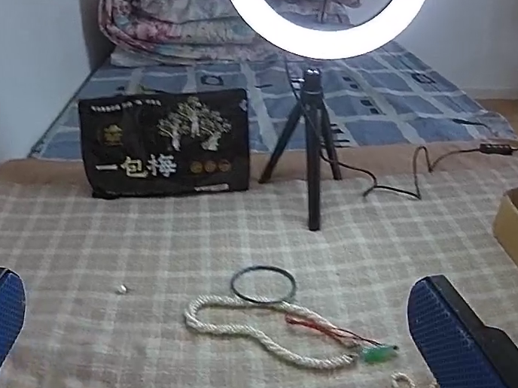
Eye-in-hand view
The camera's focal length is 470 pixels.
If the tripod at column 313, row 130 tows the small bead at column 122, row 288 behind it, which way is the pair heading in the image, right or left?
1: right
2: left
1

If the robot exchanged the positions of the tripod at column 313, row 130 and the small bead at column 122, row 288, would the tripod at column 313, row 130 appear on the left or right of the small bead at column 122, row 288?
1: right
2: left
2

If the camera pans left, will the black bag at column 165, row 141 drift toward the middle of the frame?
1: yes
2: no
1

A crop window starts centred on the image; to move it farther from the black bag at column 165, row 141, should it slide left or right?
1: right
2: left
1

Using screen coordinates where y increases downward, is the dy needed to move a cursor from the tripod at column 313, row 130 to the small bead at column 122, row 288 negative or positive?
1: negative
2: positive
2

